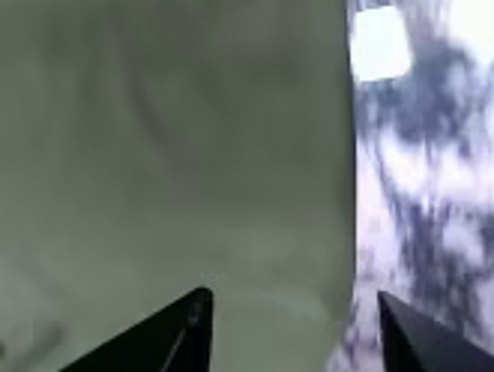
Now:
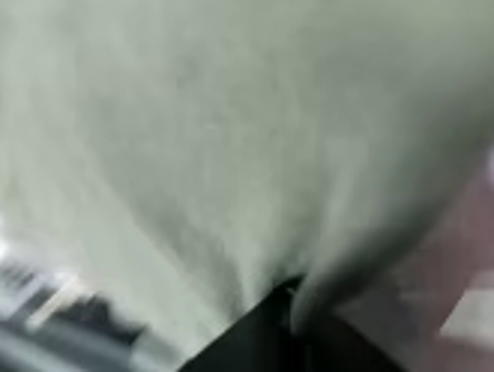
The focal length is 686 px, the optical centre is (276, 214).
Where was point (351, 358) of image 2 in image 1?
on the gripper
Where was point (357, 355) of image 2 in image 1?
on the gripper
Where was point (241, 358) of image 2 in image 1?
on the gripper
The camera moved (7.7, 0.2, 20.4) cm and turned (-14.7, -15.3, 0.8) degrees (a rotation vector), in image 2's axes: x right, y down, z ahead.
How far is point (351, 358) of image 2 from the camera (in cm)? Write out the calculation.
Match in image 1: it moves with the camera, so can't triangulate
Depth by eye ~ 14.6 cm
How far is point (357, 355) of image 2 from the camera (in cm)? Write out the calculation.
Match in image 1: it moves with the camera, so can't triangulate
Depth by eye ~ 14.8 cm
